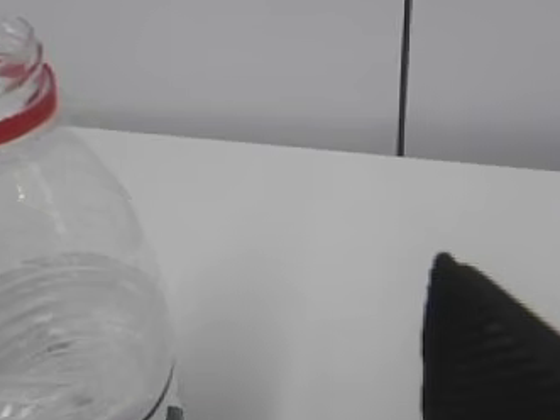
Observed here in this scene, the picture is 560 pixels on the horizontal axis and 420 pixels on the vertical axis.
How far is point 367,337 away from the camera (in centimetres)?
39.5

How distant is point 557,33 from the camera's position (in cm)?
45.9

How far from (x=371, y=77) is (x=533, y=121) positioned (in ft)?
0.317

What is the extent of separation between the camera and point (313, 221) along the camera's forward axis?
1.514 ft

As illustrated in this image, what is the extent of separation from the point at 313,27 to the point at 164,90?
0.113 meters

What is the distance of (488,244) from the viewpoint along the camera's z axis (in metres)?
0.442

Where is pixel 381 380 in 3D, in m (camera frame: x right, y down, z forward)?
(0.044, 0.074, 0.376)

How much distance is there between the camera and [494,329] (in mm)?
100

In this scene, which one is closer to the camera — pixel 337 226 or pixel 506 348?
pixel 506 348

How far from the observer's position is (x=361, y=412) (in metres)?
0.363

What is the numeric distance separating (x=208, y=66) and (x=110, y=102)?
8.1cm

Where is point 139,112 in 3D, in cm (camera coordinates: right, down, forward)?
(-9.5, -6.6, 55.3)

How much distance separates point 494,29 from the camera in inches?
18.27

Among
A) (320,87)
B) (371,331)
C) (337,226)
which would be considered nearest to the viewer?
(371,331)

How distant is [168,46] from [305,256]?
170mm

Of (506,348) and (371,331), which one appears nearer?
(506,348)

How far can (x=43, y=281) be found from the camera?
7.24 inches

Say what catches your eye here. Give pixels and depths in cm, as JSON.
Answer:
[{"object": "bottle", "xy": [65, 359], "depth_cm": 19.1}]
